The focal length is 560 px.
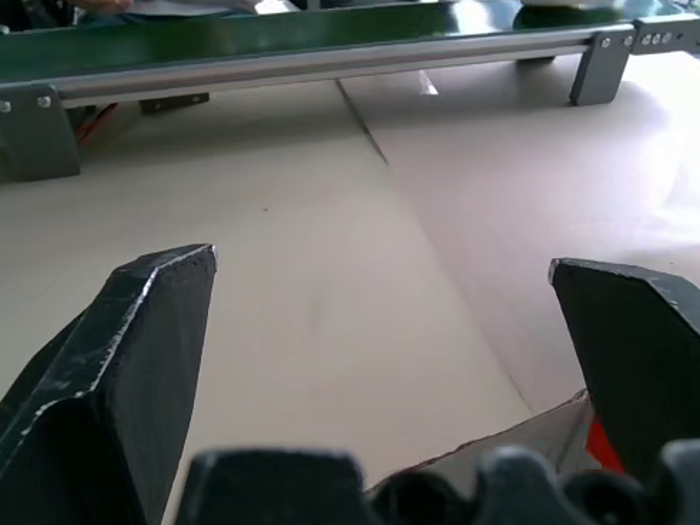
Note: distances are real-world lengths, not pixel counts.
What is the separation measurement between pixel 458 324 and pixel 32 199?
0.27 m

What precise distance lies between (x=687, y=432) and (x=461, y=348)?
0.21 metres

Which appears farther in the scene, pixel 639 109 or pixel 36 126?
pixel 639 109

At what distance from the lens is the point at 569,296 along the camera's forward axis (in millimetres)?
100

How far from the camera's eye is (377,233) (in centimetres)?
33.9

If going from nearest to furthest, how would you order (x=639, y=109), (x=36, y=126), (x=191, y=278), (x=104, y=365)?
(x=104, y=365), (x=191, y=278), (x=36, y=126), (x=639, y=109)

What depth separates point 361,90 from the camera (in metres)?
0.49

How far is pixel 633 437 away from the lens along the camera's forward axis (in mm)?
79

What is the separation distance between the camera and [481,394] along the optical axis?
9.94 inches

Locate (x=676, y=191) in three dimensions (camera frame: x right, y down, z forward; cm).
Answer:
(22.4, -4.9, 38.6)

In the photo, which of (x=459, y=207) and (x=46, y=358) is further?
(x=459, y=207)

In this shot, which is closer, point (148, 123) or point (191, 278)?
point (191, 278)

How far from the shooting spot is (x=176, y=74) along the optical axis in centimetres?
38.0

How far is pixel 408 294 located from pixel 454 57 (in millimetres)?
224

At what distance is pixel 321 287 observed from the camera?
0.30 m

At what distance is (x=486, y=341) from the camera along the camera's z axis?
0.28 metres

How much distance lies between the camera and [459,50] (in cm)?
42.8

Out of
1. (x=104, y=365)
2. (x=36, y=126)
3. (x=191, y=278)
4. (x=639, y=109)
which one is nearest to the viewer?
(x=104, y=365)

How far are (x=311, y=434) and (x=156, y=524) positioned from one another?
16.7 cm

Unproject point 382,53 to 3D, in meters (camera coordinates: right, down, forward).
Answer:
(0.025, -0.157, 0.418)

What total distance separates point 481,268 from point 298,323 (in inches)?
4.33

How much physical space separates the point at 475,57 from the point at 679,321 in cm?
40.3

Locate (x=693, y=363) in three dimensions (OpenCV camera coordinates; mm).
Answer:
(41, 12, 68)
